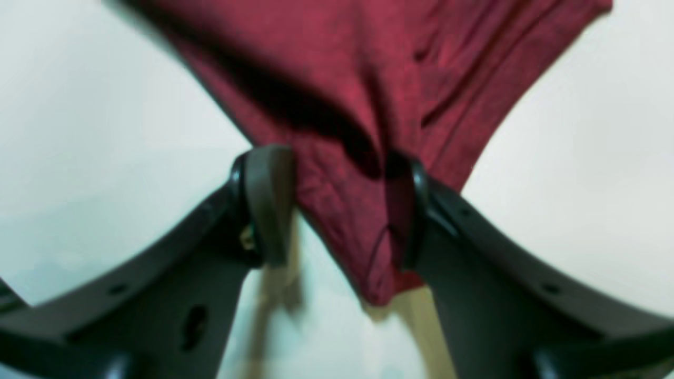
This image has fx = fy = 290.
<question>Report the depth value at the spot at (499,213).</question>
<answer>I'd say 13.1 centimeters.</answer>
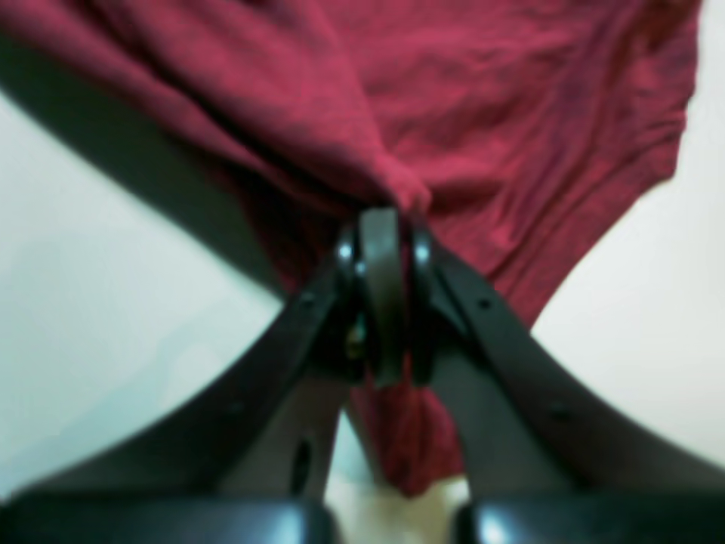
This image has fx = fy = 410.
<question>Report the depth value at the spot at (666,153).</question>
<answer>I'd say 17.4 centimeters.</answer>
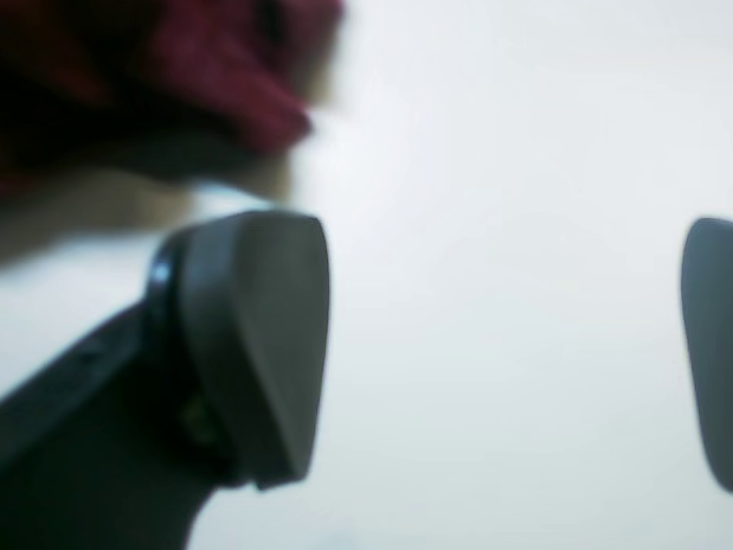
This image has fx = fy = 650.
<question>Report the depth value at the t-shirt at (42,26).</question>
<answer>I'd say 21.2 centimeters.</answer>
